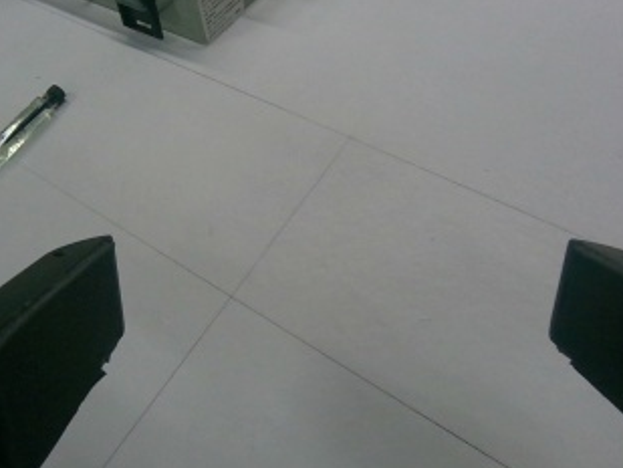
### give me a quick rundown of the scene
Two black gripper fingers reach in from the left and right over a pale surface marked with thin crossing lines. Part of a greyish box with a black piece on its front shows at the top, and a slim clear item with a black end lies at the left edge. Nothing is between the fingers.

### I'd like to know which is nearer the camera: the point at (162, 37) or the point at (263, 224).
point at (263, 224)

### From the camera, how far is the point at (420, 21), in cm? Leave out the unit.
25

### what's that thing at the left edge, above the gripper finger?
a slim clear item with a black end, partly cut off

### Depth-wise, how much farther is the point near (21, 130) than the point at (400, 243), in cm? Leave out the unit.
3

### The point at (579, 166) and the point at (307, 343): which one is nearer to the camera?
point at (307, 343)

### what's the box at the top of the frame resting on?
a white surface with thin dark lines

